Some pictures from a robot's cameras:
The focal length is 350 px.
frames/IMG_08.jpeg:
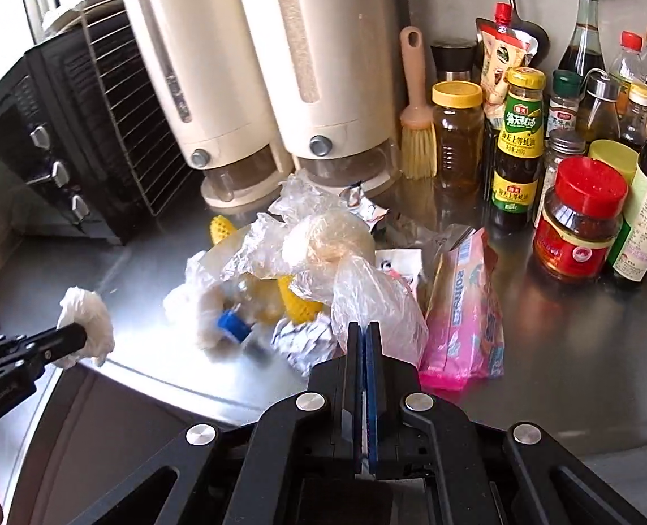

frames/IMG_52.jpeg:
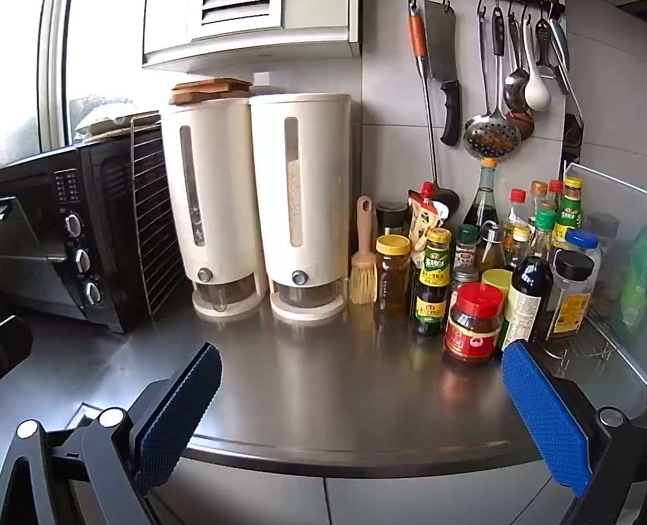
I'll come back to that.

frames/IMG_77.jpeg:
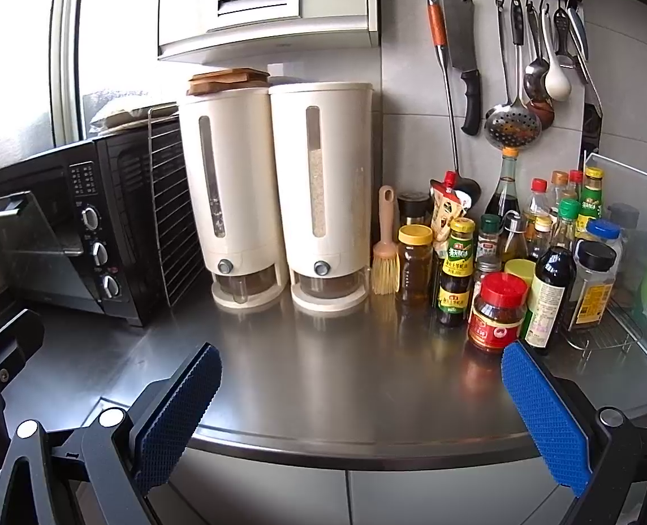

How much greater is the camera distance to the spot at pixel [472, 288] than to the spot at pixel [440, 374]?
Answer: 7.1 cm
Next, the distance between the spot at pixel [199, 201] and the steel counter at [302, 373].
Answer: 33.1 cm
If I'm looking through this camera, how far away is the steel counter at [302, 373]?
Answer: 49.2 cm
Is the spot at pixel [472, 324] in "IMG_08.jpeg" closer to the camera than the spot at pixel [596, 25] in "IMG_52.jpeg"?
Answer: yes
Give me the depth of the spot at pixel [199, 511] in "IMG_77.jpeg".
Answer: 63.1 cm
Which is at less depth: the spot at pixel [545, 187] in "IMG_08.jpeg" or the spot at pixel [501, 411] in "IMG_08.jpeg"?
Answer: the spot at pixel [501, 411] in "IMG_08.jpeg"
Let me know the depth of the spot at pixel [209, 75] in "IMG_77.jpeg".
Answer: 51.2 cm
